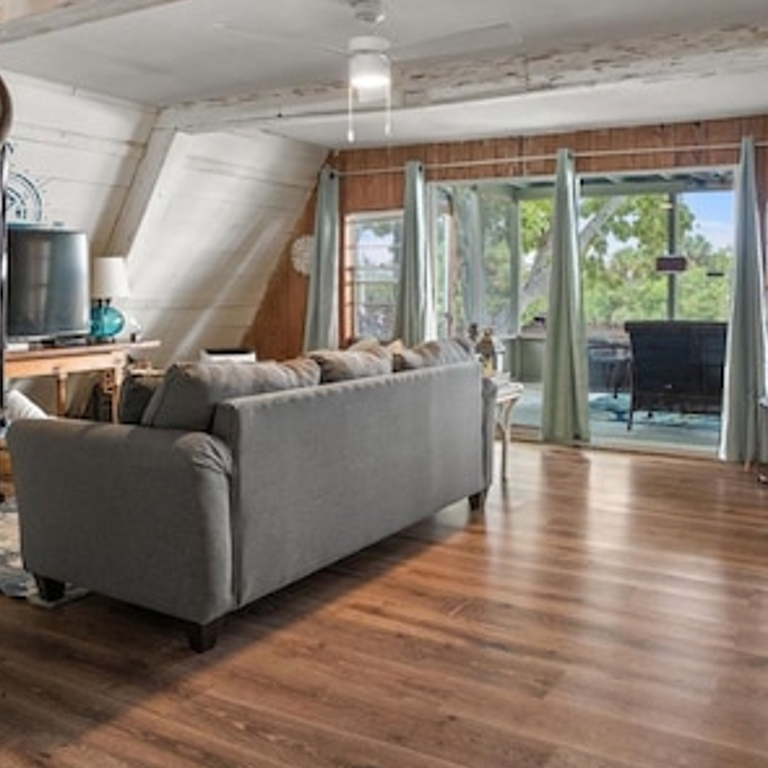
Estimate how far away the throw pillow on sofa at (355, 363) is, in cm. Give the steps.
Endpoints: (316, 365), (391, 357)
Real size ≈ 32.6 cm
Size in pixels = sqrt((391 - 316)^2 + (365 - 357)^2) = 75 px
Focal length ≈ 810 px
Distance = focal length * real size / size in pixels = 810 * 32.6 / 75 = 352.1 cm
